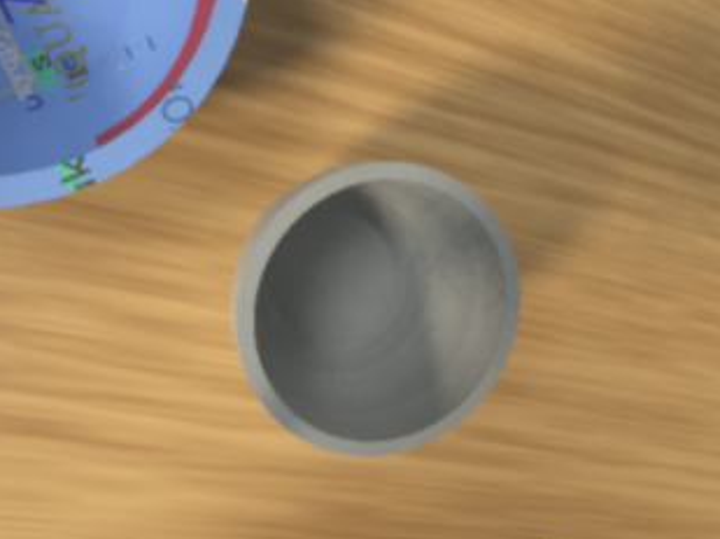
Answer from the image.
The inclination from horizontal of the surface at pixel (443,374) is 84 deg.
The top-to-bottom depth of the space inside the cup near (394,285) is 1.6 inches.
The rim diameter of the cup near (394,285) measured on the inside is 2.1 inches.
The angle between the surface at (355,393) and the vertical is 13 deg.
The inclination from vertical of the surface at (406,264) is 25 deg.
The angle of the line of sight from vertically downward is 21 deg.
